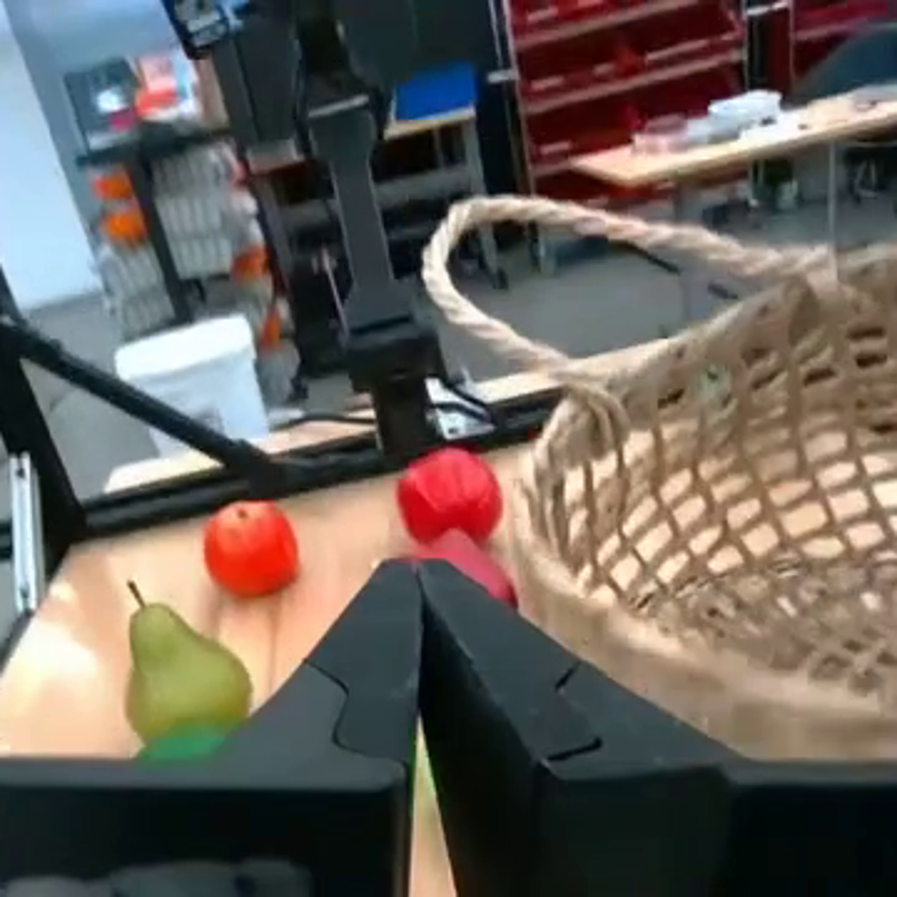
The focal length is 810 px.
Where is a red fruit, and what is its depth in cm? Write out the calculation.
Location: (247, 539)
Edge pixels: (251, 502), (251, 596)
Span in pixels = 596 - 502 = 94 px
True span ≈ 7.3 cm
Depth = focal length * true span / span in pixels = 810 * 7.3 / 94 = 62.9 cm
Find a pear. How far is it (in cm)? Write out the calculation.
Location: (188, 693)
Edge pixels: (130, 673), (247, 673)
Span in pixels = 247 - 130 = 117 px
True span ≈ 6.9 cm
Depth = focal length * true span / span in pixels = 810 * 6.9 / 117 = 47.8 cm
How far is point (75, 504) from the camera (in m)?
0.796
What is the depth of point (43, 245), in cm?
499.0
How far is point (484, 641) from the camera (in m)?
0.079
